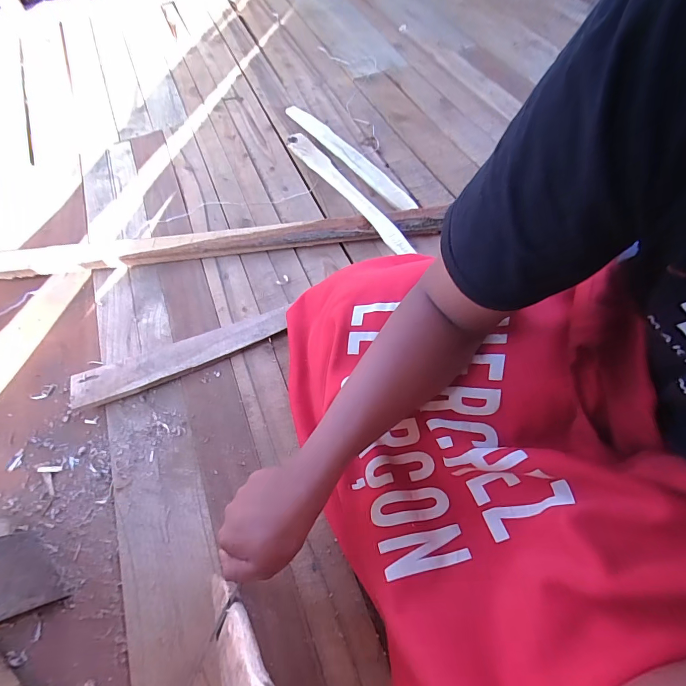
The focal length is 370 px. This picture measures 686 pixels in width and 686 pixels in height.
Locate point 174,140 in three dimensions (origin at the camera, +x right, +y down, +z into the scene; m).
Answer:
(-0.413, -0.499, 0.915)

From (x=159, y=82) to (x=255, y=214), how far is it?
0.592 meters

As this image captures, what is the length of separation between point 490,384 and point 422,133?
0.725m

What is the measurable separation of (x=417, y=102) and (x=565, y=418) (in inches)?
35.40

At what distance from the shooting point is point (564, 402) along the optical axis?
0.373 meters

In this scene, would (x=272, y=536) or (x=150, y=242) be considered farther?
(x=150, y=242)

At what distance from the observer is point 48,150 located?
3.009 feet

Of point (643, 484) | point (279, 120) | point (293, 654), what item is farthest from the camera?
point (279, 120)

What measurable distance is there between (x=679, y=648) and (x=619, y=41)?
0.360m

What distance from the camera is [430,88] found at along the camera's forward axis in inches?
38.36

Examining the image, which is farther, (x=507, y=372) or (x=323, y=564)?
(x=323, y=564)

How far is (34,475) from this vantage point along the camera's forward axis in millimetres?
536

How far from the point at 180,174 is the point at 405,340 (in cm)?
74.4

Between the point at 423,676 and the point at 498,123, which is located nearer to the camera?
the point at 423,676

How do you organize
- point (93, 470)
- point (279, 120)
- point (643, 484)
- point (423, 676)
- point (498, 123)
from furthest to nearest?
point (279, 120), point (498, 123), point (93, 470), point (643, 484), point (423, 676)

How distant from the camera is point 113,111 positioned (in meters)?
0.975

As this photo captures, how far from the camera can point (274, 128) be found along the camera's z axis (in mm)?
929

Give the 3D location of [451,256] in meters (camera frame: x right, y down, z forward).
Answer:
(0.092, -0.073, 0.314)

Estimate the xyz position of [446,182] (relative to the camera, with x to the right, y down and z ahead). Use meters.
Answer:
(0.222, -0.343, 0.797)

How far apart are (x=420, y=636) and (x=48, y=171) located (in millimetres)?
1178

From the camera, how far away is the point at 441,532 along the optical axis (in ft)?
1.260

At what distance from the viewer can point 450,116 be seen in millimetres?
913

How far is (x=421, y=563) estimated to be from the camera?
1.177 feet
